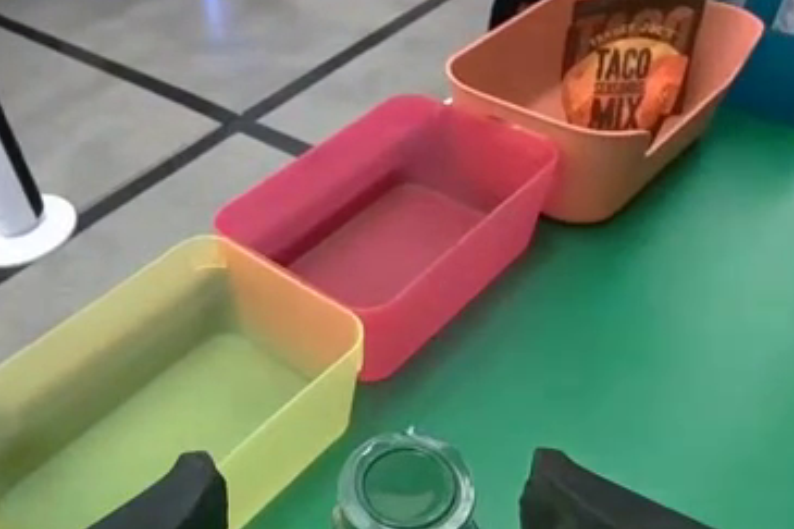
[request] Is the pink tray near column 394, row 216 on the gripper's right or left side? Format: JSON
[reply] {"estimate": "right"}
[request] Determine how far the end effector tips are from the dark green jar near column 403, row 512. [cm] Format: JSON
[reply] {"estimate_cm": 12.4}
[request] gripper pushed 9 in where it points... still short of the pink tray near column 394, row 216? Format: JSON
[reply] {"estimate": true}
